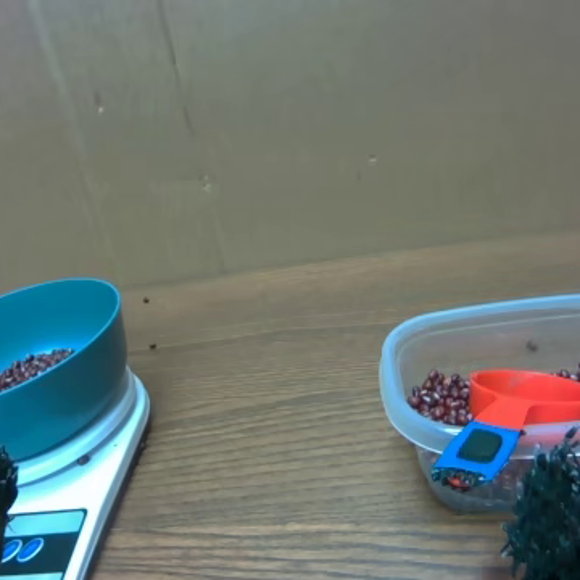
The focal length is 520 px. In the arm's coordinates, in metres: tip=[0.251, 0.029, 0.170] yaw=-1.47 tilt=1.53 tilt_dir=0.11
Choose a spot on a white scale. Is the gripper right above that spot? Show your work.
White scale: at (73, 477)
Going straight down, the gripper lands: below the picture
Error right in the picture ≈ -0.167 m
Error up in the picture ≈ 0.179 m
Picture right, in the arm's axes = (cos(yaw), sin(yaw)) = (cos(-1.47), sin(-1.47)) = (0.101, -0.995)
Picture up, in the arm's axes = (-sin(yaw), cos(yaw)) = (0.995, 0.101)
Move = error right * picture right + error up * picture up = -0.167 * (0.101, -0.995) + 0.179 * (0.995, 0.101) = (0.161, 0.184) m
New position = tip + move = (0.251, 0.029) + (0.161, 0.184) = (0.412, 0.213) m
Length of the move = sqrt(0.161^2 + 0.184^2) = 0.244 m
Lined up (within 0.02 m)? 0.244 >= 0.02, so no
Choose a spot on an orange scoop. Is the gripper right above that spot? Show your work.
Orange scoop: at (517, 397)
Going straight down, the gripper lands: below the picture
Error right in the picture ≈ 0.107 m
Error up in the picture ≈ 0.153 m
Picture right, in the arm's axes = (cos(yaw), sin(yaw)) = (cos(-1.47), sin(-1.47)) = (0.101, -0.995)
Picture up, in the arm's axes = (-sin(yaw), cos(yaw)) = (0.995, 0.101)
Move = error right * picture right + error up * picture up = 0.107 * (0.101, -0.995) + 0.153 * (0.995, 0.101) = (0.163, -0.091) m
New position = tip + move = (0.251, 0.029) + (0.163, -0.091) = (0.414, -0.062) m
Length of the move = sqrt(0.163^2 + (-0.091)^2) = 0.187 m
Lined up (within 0.02 m)? 0.187 >= 0.02, so no
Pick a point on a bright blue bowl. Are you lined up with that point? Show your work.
Bright blue bowl: at (58, 314)
Going straight down, the gripper lands: below the picture
Error right in the picture ≈ -0.211 m
Error up in the picture ≈ 0.318 m
Picture right, in the arm's axes = (cos(yaw), sin(yaw)) = (cos(-1.47), sin(-1.47)) = (0.101, -0.995)
Picture up, in the arm's axes = (-sin(yaw), cos(yaw)) = (0.995, 0.101)
Move = error right * picture right + error up * picture up = -0.211 * (0.101, -0.995) + 0.318 * (0.995, 0.101) = (0.295, 0.242) m
New position = tip + move = (0.251, 0.029) + (0.295, 0.242) = (0.546, 0.271) m
Length of the move = sqrt(0.295^2 + 0.242^2) = 0.382 m
Lined up (within 0.02 m)? 0.382 >= 0.02, so no
